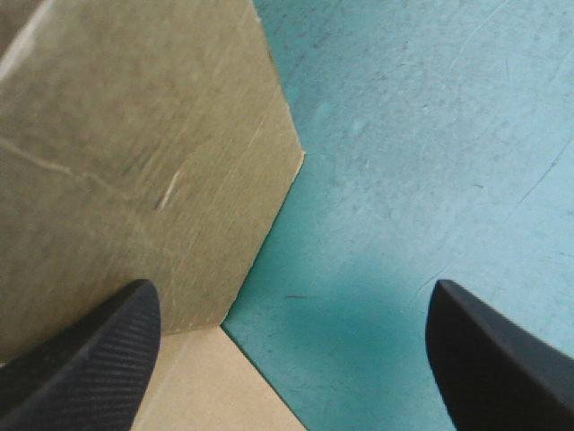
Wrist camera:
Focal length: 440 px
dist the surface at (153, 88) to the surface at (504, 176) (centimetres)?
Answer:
19.2 centimetres
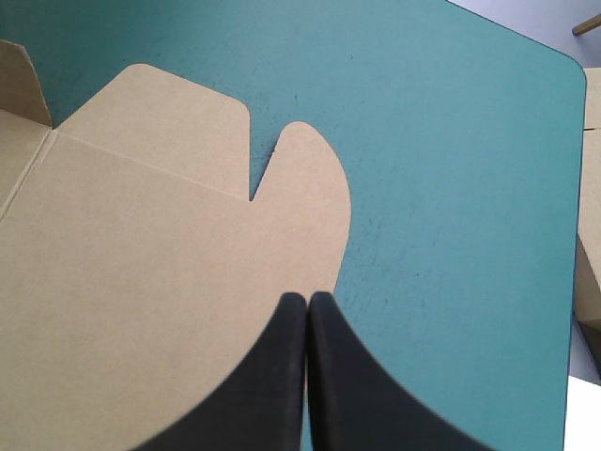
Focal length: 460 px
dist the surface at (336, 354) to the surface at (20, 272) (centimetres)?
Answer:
36.4 centimetres
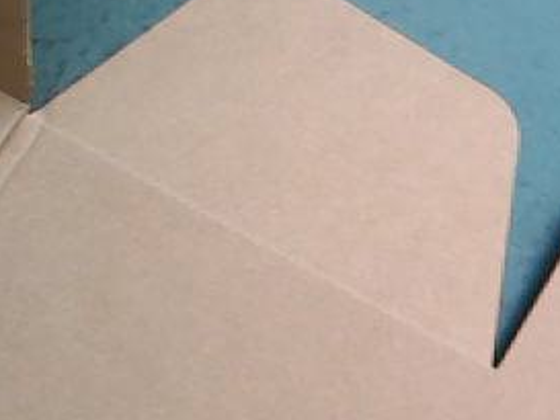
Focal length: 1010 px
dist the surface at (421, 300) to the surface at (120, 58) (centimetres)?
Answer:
13.6 centimetres
